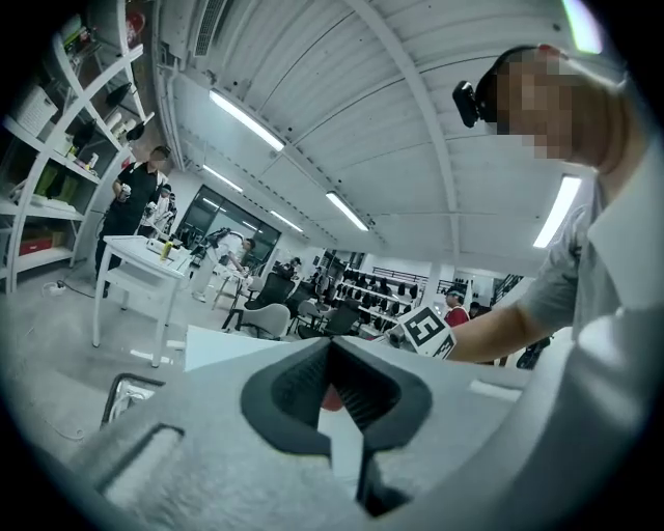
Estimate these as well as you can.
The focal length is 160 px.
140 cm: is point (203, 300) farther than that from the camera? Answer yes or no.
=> Yes.
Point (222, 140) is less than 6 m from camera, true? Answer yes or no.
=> Yes.
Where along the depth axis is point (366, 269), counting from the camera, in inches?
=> 168.4 in.
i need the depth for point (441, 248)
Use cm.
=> 324.1 cm.
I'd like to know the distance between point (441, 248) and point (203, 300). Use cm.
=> 512.6 cm.
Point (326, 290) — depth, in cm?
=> 415.5 cm.
